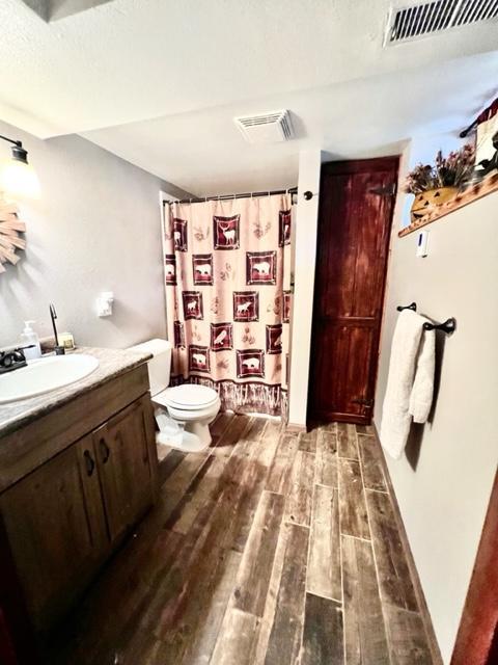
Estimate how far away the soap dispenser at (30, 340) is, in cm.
126.1
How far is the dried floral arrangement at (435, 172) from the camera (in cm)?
116.8
